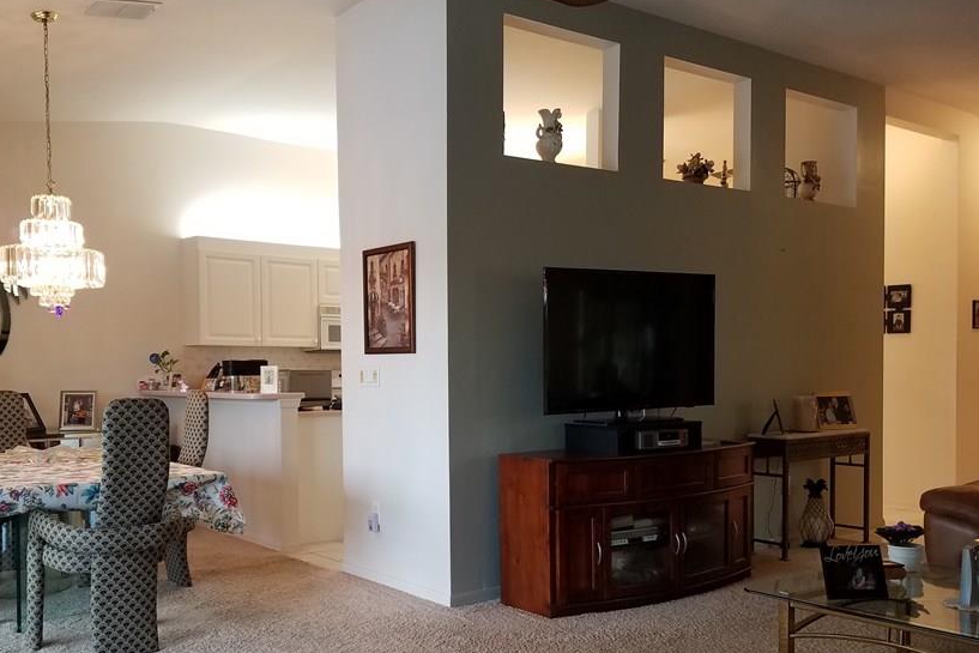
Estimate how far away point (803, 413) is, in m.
6.161
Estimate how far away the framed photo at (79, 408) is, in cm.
708.0
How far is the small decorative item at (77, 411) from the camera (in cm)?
708.0
